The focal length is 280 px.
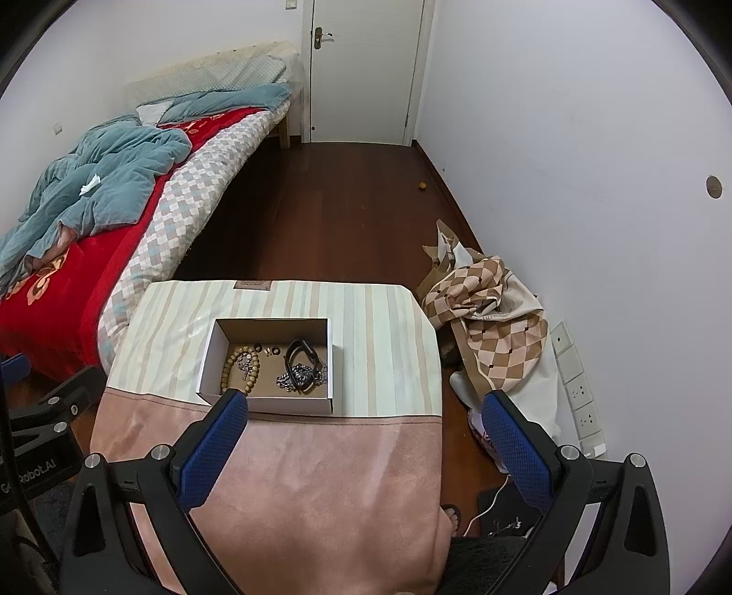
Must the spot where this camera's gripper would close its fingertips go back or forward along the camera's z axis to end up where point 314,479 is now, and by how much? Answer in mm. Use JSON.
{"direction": "forward", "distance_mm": 191}

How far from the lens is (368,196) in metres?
1.533

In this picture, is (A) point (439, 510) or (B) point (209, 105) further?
(B) point (209, 105)

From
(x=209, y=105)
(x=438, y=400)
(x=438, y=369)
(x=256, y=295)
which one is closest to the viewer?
(x=438, y=400)

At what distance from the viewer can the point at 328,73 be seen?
153.4cm

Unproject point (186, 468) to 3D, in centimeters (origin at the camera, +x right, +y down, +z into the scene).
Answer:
(-5.2, 4.5, 6.0)

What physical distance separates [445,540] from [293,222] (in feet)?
4.540

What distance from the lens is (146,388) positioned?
1.167ft

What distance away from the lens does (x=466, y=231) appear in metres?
1.333

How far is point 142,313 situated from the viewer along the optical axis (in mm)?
439

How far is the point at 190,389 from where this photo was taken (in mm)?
371

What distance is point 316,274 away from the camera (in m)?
1.142

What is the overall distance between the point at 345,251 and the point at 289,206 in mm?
485

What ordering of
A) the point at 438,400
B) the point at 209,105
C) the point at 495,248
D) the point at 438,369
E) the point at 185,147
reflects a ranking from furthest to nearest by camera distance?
the point at 209,105, the point at 495,248, the point at 185,147, the point at 438,369, the point at 438,400

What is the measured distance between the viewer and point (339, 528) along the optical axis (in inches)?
11.06

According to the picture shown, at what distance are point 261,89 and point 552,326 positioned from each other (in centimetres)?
197.5

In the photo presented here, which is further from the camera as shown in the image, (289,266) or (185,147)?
(289,266)

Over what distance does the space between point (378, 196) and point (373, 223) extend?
0.929ft

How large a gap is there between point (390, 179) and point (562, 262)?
1303 millimetres

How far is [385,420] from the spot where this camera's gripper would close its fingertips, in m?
0.278

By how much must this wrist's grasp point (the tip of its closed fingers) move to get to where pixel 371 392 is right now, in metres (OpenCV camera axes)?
(0.008, 0.082, 0.274)

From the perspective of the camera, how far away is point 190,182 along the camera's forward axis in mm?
696

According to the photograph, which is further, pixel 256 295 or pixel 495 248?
pixel 495 248

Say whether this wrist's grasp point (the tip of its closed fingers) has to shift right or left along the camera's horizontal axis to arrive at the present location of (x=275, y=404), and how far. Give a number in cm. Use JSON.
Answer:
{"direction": "left", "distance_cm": 11.4}

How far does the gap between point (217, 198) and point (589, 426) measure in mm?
1273

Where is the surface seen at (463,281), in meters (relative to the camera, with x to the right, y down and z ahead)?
(0.278, -0.083, 0.763)

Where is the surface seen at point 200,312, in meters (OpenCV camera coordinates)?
(-0.302, 0.002, 0.455)
